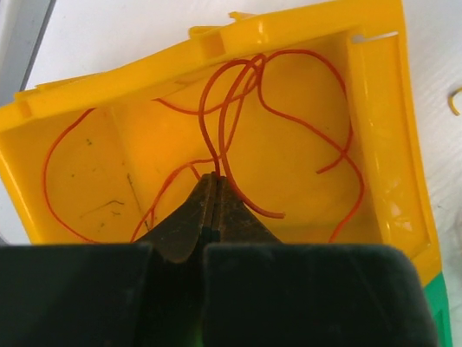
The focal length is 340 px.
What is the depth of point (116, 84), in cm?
11.9
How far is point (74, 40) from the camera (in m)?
0.212
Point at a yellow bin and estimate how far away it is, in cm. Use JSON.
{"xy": [101, 164], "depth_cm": 20.1}
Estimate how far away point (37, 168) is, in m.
0.161
